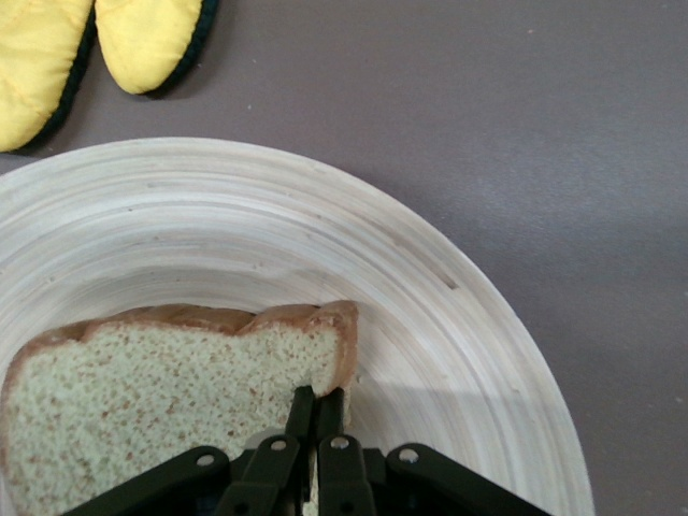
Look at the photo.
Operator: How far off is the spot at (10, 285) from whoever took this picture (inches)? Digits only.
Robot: 6.1
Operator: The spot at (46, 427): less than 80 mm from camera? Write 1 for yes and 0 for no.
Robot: 0
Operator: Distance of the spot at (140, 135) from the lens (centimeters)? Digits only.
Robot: 18.0
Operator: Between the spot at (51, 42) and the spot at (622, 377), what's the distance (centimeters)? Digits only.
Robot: 27.8
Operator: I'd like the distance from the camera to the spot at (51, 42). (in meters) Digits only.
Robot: 0.167
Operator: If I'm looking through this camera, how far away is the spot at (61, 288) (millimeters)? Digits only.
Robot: 161
